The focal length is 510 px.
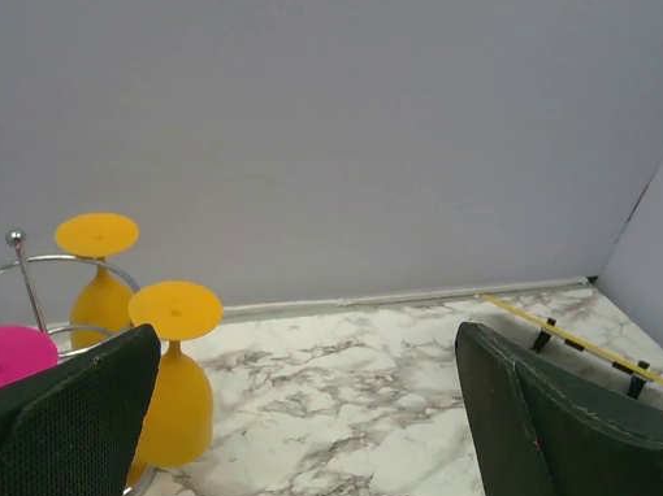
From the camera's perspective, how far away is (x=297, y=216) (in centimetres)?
74.5

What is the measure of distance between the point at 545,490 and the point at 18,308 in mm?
767

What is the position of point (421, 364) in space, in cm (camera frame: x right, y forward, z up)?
(13.4, 75.0, -17.3)

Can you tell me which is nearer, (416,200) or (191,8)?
(191,8)

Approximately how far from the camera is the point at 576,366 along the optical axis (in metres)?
0.792

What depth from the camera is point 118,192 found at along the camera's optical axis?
645 mm

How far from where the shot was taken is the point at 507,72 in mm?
713

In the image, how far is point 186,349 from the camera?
70.6cm

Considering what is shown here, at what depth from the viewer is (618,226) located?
3.205 feet

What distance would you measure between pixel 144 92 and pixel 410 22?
1.074 feet

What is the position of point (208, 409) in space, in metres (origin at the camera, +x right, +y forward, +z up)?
(-0.118, 0.481, -0.155)

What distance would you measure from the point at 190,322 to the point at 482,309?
1.997 ft

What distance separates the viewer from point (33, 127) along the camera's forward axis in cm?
57.3

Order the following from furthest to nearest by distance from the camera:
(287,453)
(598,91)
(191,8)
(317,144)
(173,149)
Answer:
(598,91), (317,144), (173,149), (287,453), (191,8)

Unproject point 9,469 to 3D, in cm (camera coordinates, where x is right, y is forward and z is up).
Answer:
(-5.0, 7.7, -3.5)

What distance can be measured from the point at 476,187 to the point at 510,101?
13.9 cm

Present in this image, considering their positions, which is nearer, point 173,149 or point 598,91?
point 173,149

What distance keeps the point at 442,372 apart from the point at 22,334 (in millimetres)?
559

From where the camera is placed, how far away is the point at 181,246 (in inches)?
28.21

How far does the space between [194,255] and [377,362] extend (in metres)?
0.308

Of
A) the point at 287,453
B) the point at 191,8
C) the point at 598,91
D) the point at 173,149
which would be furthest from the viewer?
the point at 598,91

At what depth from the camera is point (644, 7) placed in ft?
2.358

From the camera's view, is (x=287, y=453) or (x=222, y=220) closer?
(x=287, y=453)
